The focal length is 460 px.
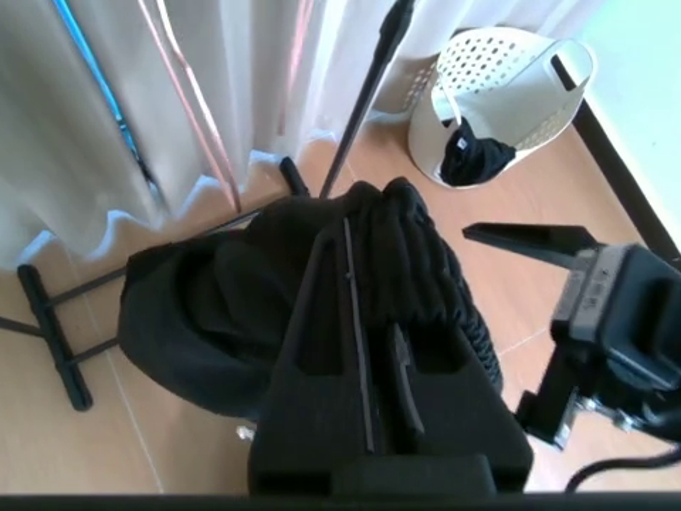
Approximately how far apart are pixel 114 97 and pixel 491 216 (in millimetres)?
1104

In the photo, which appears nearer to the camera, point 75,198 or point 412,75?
point 75,198

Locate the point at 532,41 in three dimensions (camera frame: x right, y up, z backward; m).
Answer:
(0.533, 0.595, -1.300)

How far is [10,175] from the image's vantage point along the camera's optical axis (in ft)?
2.745

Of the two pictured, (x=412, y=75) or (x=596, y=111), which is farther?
(x=596, y=111)

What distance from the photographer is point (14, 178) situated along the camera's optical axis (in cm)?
84.8

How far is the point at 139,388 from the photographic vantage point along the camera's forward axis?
115.8 cm

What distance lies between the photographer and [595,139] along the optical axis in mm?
1582

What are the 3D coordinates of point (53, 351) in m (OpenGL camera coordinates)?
(-0.718, -0.239, -1.124)

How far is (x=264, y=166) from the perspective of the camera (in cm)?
138.1

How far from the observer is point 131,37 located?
700mm

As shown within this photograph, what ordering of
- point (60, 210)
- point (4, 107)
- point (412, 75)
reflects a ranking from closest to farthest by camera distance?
point (4, 107)
point (60, 210)
point (412, 75)

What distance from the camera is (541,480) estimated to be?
4.092 feet

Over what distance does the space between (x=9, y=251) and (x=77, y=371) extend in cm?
34.6

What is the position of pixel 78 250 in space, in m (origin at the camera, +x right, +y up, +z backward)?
(-0.690, 0.013, -1.191)

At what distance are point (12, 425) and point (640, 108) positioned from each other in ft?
6.277

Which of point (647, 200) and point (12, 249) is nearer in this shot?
point (12, 249)

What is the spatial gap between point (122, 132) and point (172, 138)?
0.146 metres

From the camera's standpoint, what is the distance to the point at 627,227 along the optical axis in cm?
153.0

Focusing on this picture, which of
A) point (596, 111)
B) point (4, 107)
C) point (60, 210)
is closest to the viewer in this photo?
point (4, 107)

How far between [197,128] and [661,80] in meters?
1.270

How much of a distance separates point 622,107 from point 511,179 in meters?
0.390

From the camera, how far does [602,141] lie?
5.102 ft
